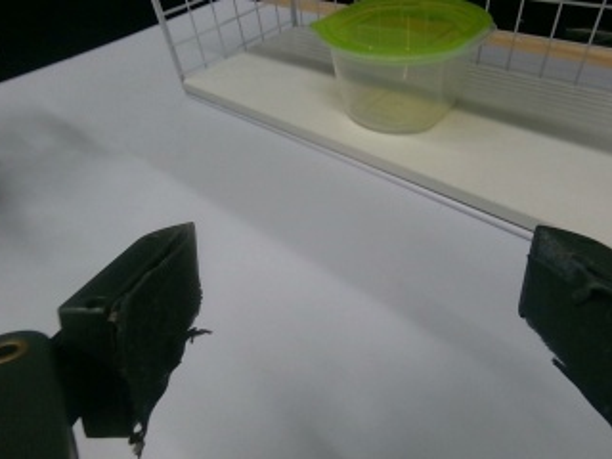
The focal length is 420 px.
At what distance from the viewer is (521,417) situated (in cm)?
15.7

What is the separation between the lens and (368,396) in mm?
171

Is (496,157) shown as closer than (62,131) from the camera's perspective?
Yes

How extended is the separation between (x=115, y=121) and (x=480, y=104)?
30.6 centimetres

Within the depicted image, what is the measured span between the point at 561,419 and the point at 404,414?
5.9 centimetres

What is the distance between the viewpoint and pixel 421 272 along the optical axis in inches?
8.41

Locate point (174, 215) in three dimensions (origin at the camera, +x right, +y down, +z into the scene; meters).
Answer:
(-0.084, -0.009, 0.270)

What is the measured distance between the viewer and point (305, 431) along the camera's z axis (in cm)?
16.4

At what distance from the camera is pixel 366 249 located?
0.229 metres

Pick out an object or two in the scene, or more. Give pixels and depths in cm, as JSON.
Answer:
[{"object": "green lid", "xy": [402, 25], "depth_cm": 27.0}]

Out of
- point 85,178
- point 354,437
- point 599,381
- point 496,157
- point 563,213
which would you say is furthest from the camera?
point 85,178

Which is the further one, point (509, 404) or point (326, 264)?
point (326, 264)

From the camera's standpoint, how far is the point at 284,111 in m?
0.323

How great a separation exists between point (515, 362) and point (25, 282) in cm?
26.1

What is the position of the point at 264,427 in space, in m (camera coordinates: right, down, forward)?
(-0.016, 0.080, 0.168)

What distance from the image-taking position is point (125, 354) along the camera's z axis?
6.5 cm

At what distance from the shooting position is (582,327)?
0.073 meters
